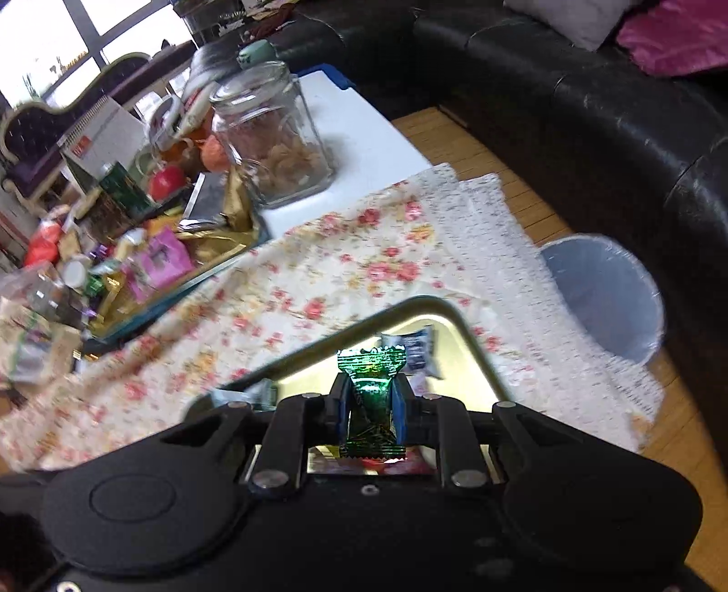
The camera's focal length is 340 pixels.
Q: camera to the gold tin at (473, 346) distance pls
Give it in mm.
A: Roughly 296 mm.
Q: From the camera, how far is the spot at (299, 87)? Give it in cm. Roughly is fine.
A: Roughly 35 cm.
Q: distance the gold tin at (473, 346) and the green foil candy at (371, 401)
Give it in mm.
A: Roughly 190 mm.
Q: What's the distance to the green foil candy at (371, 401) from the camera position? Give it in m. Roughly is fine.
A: Roughly 0.13 m.
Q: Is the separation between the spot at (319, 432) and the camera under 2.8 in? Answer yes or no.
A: No.
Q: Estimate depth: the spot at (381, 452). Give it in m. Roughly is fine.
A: Roughly 0.12 m.
